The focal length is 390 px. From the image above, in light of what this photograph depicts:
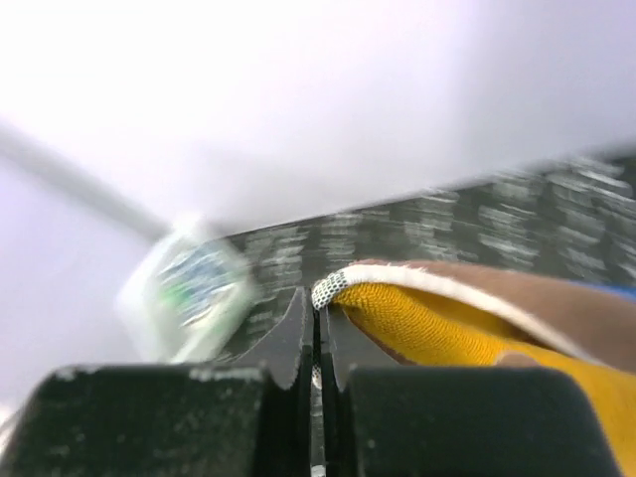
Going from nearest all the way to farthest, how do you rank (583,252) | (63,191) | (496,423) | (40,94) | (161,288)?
(496,423) < (583,252) < (40,94) < (63,191) < (161,288)

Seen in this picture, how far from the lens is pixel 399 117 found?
0.620 m

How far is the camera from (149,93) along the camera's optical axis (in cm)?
64.3

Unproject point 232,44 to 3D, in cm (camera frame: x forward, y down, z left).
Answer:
(53.8, -27.7, 12.5)

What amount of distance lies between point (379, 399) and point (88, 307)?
1.049 meters

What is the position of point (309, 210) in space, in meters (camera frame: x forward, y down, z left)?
(0.905, -0.076, 0.029)

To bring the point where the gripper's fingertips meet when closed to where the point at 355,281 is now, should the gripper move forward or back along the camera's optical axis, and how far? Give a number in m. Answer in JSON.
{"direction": "back", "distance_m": 0.024}

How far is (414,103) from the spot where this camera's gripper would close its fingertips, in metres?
0.517

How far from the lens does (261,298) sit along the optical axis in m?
0.881

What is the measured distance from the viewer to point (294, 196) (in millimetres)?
866

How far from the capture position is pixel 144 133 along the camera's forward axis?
73.9cm

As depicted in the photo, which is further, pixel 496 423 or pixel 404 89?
pixel 404 89

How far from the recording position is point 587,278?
0.546 meters

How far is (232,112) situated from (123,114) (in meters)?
0.210

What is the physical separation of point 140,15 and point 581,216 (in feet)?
2.291

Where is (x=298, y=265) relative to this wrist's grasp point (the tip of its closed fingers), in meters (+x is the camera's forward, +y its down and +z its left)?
(0.719, 0.032, 0.050)

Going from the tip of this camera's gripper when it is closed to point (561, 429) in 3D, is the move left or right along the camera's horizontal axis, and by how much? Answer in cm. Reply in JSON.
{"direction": "right", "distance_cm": 2.1}

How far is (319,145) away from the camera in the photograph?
2.309ft

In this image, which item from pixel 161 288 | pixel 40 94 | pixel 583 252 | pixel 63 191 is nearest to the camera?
pixel 583 252

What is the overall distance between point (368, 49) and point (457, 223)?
343 millimetres

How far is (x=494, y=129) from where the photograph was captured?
613 mm

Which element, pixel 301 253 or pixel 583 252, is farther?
pixel 301 253

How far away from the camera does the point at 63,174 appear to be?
88.7 cm

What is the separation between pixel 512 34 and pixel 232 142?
481 millimetres

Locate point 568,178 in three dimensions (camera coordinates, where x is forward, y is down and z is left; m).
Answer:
(0.630, -0.105, -0.403)

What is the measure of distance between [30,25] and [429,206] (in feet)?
2.304

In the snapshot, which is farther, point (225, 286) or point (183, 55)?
point (225, 286)
